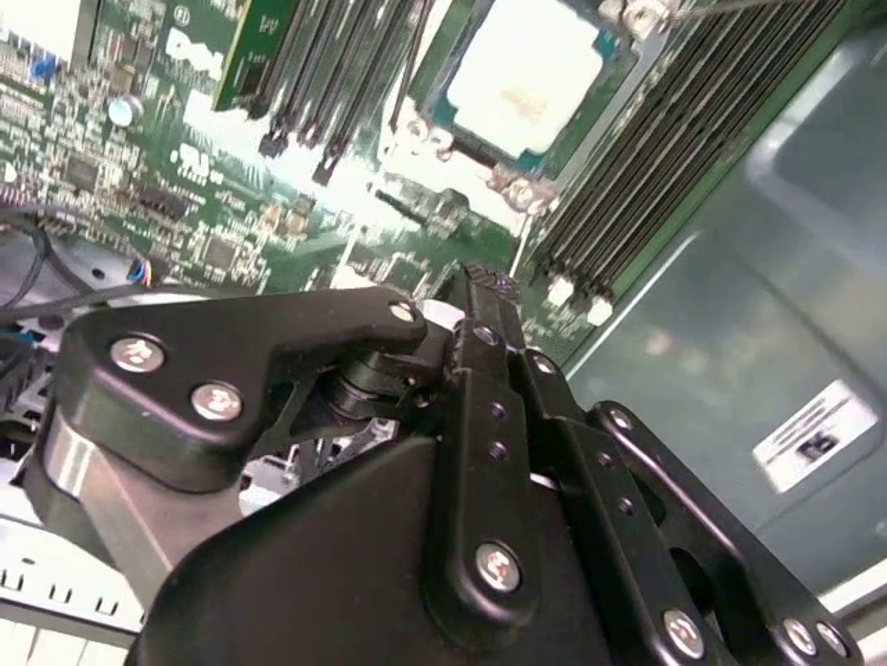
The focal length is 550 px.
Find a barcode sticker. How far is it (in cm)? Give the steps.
Position in the image: (836, 416)
Edge pixels: (766, 471), (860, 398)
Size in pixels = sqrt((860 - 766)**2 + (471 - 398)**2) = 119 px
Real size ~ 3.0 cm
Depth = focal length * real size / size in pixels = 550 * 3.0 / 119 = 13.9 cm
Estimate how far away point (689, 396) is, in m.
0.19
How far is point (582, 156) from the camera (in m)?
0.21
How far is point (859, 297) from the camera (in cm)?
14.7
